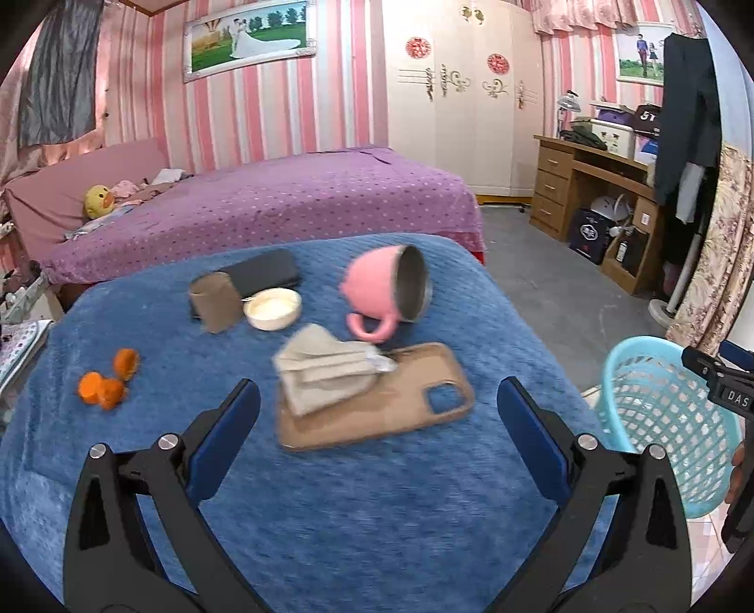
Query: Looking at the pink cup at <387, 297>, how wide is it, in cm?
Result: 9.2 cm
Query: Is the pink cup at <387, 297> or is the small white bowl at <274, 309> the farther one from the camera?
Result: The small white bowl
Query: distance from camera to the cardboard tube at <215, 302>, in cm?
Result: 27.6 cm
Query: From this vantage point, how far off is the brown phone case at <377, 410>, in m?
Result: 0.209 m
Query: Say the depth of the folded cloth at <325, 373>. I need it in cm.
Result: 21.4 cm
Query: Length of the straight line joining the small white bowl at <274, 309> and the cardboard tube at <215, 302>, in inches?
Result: 2.6 in
